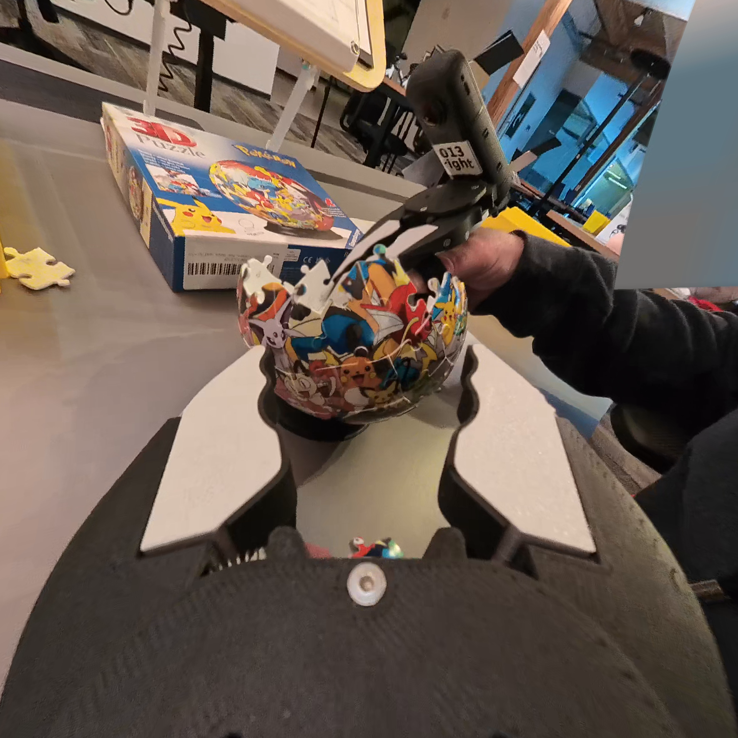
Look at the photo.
Give me the direct distance from the puzzle box near x=223, y=207 to the half-built puzzle ball near x=359, y=347.
1) 20 centimeters 2) 9 centimeters

1) 20 centimeters

Going by depth from the camera, is the half-built puzzle ball near x=359, y=347 the nearer one relative to the black stand near x=319, y=429?
1) Yes 2) No

1) Yes

For the puzzle box near x=223, y=207 and pixel x=266, y=292, whose distance to the camera is larger?
1) the puzzle box near x=223, y=207 2) pixel x=266, y=292

1) the puzzle box near x=223, y=207

Find which of pixel x=236, y=60 and pixel x=140, y=31 lies farther from the camera.
1) pixel x=140, y=31 2) pixel x=236, y=60

2) pixel x=236, y=60

